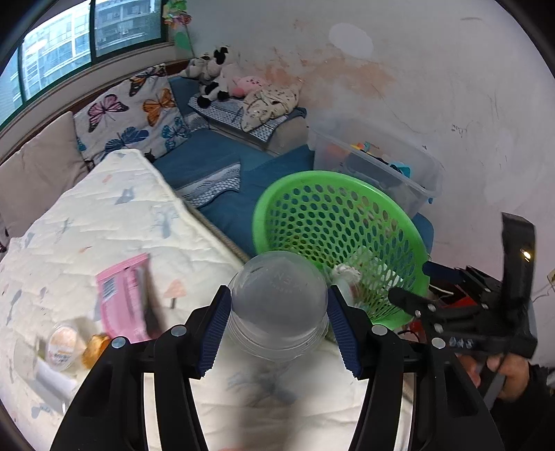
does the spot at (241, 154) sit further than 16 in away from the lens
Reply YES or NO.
YES.
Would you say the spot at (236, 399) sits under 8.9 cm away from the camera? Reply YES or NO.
NO.
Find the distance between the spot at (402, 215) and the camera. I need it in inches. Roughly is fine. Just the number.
13
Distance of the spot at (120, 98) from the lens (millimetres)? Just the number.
632
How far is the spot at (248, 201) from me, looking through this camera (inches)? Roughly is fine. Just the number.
28
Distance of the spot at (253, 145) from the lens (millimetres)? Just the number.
957
